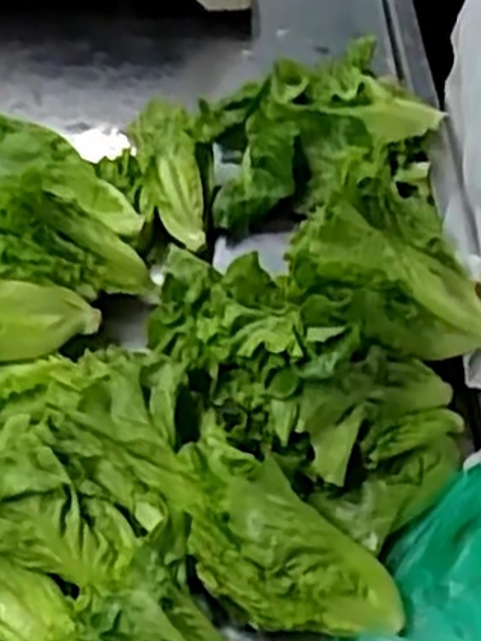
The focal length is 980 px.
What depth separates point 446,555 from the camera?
50.5 centimetres

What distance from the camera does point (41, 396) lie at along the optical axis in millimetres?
586

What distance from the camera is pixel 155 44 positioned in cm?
93.2

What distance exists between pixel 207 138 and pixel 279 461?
1.142 ft

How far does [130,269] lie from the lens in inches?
25.65

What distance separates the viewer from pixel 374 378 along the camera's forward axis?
526 mm

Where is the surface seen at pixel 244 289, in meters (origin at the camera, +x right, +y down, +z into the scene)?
(0.002, -0.016, 0.552)

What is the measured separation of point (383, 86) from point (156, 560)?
43.7 cm

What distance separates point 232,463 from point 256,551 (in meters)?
0.046

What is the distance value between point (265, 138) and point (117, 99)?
0.194m

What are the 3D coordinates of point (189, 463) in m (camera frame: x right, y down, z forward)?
(-0.025, 0.072, 0.486)

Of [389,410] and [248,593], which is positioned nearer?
[248,593]

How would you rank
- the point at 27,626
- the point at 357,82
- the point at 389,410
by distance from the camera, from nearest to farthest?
the point at 27,626 < the point at 389,410 < the point at 357,82

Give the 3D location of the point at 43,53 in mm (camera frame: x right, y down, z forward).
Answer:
(-179, -237, 931)

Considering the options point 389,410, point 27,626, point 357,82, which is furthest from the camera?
point 357,82

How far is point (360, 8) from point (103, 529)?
24.73 inches

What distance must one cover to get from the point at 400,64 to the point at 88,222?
0.379m

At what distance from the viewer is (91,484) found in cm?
49.1

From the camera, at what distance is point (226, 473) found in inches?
19.20

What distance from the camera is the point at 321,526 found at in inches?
18.83

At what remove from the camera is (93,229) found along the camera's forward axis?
64.4 centimetres
